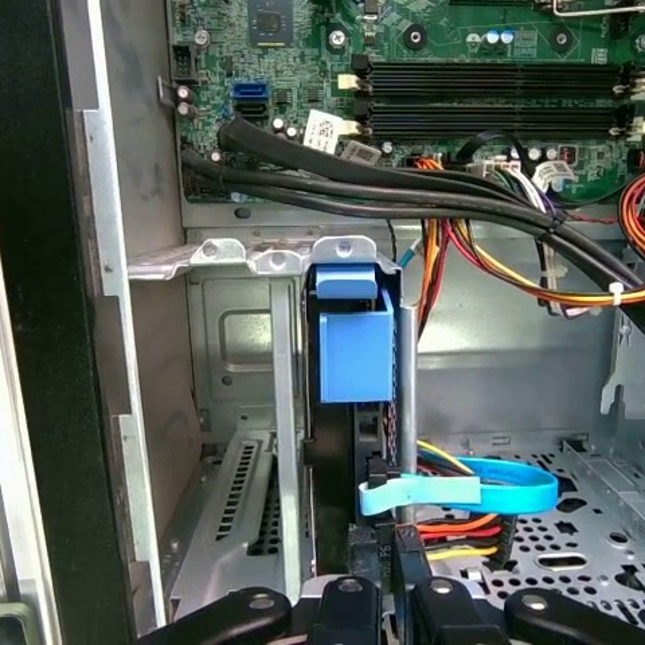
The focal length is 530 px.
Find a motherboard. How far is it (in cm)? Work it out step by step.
Location: (423, 74)
Endpoints: (173, 52), (644, 109)
Size in pixels = √((644 - 173)² + (109 - 52)²) = 474 px
Actual size ≈ 23.5 cm
Depth = focal length · actual size / size in pixels = 530 · 23.5 / 474 = 26.3 cm
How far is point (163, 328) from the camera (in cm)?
25.1
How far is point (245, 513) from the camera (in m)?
0.230
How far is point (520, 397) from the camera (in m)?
0.328
